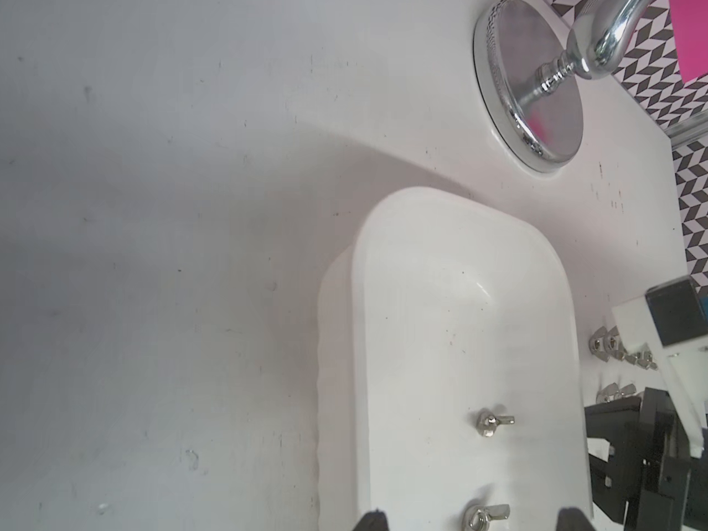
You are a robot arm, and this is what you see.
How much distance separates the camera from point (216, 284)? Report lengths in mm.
191 mm
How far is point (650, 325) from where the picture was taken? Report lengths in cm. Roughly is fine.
18 cm
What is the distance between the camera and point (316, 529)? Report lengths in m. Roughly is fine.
0.18 m
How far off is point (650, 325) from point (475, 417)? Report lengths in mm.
124 mm
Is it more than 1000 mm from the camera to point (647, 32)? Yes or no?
no
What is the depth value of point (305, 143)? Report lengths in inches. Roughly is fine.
9 in
